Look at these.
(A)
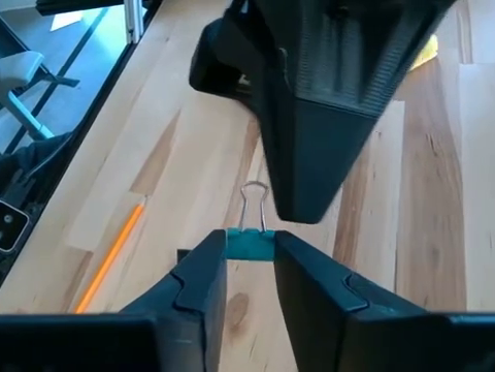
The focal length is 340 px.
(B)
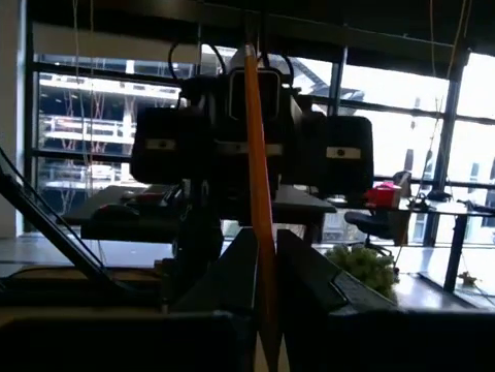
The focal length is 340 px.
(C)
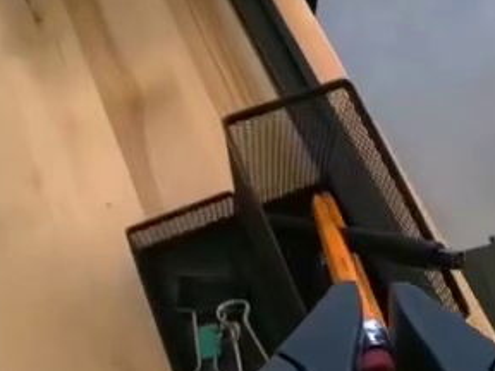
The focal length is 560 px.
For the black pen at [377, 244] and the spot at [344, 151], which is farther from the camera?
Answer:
The spot at [344, 151]
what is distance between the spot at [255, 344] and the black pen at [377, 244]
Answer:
4.2 in
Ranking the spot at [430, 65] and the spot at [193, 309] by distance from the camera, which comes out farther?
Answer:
The spot at [430, 65]
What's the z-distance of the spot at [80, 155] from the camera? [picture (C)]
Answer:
12.6 in
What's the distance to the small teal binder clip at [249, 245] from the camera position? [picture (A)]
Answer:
4.2 in
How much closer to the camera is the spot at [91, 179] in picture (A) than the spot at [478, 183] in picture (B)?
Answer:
152.6 in
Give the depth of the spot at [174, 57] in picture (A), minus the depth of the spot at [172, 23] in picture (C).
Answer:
3.5 in
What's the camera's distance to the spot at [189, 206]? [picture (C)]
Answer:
11.3 in
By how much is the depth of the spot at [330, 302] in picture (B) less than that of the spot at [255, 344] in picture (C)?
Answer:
8.1 in
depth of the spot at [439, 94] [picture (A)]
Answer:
12.6 in
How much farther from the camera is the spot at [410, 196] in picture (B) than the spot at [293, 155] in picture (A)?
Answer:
111.6 in
